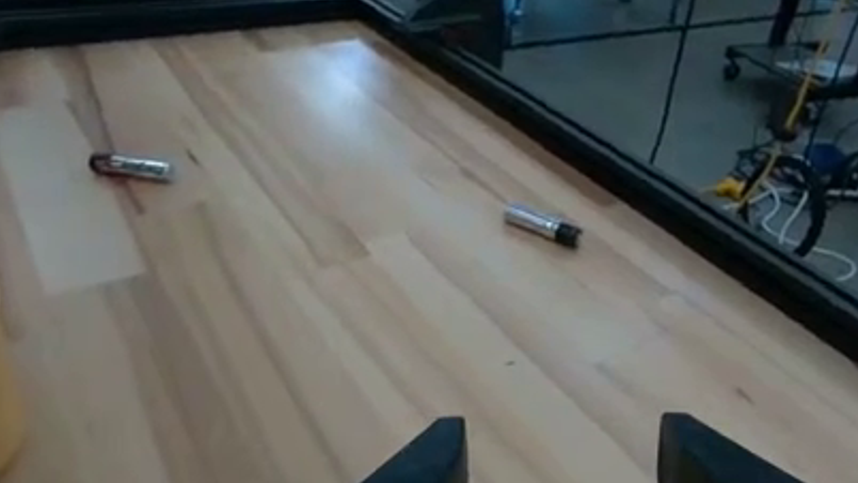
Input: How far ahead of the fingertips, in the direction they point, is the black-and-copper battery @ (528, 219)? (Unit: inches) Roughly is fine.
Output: about 11 inches
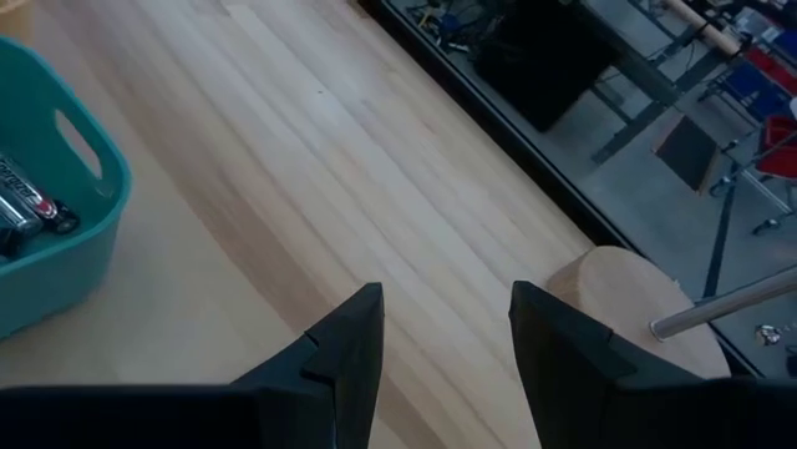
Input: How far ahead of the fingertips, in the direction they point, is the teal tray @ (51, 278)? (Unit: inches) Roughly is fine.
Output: about 1 inch
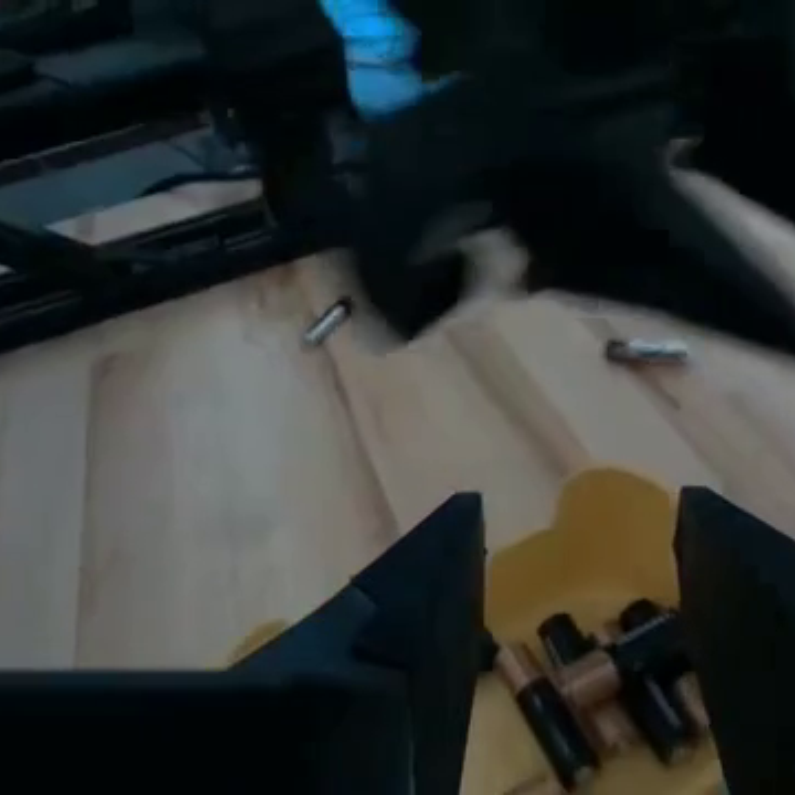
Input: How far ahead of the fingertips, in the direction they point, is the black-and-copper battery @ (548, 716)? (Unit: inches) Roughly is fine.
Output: about 3 inches
